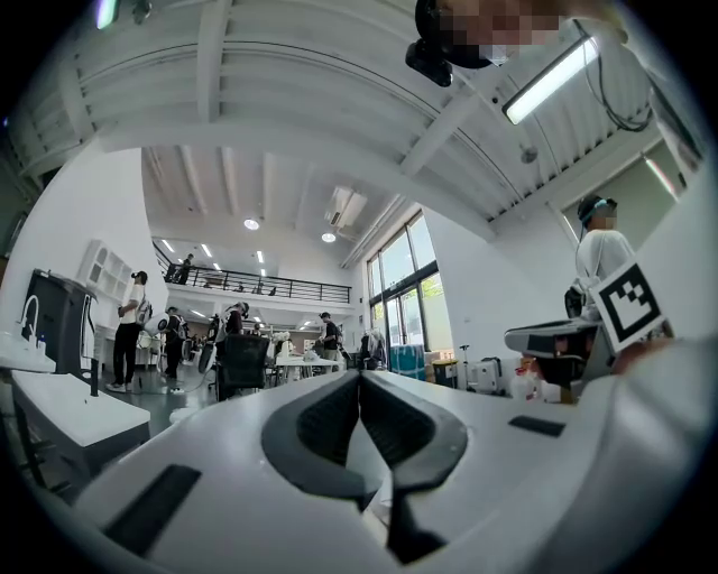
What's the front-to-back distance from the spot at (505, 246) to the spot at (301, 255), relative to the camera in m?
4.62 m

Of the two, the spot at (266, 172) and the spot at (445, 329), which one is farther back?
the spot at (266, 172)

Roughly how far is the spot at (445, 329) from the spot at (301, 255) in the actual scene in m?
5.93 m

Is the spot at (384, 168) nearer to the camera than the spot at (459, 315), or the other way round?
the spot at (384, 168)

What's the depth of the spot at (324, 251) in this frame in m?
7.30 m

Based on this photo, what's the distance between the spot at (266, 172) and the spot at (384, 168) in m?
5.05 m

